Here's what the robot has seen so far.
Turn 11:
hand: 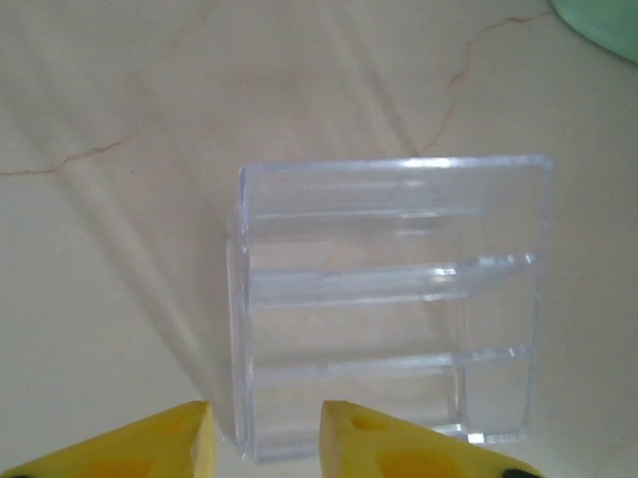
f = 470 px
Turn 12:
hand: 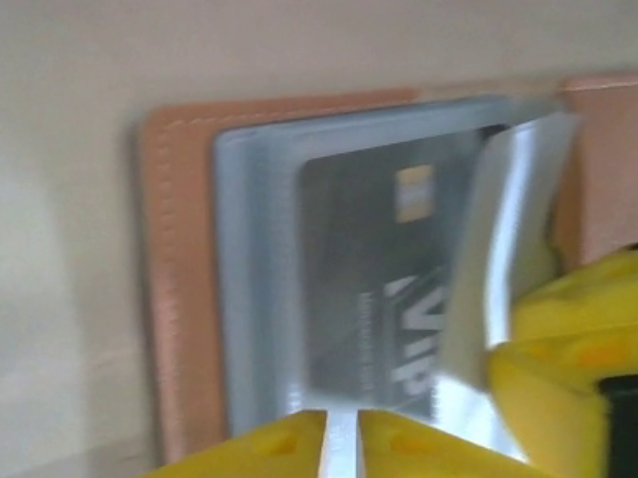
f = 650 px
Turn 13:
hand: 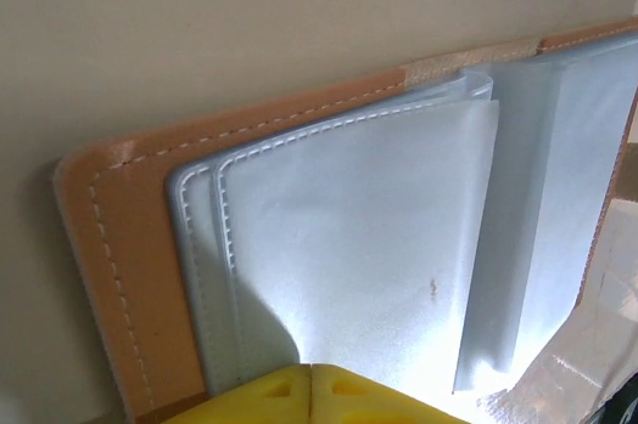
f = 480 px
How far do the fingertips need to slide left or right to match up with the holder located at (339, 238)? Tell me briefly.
Something like 5 mm right.
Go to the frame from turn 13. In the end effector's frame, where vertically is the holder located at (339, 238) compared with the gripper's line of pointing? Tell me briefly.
Should be 31 mm up.
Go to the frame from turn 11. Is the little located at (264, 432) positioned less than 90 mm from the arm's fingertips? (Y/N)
N
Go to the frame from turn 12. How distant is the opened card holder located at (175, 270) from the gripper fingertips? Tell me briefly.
Around 44 mm, I'd say.
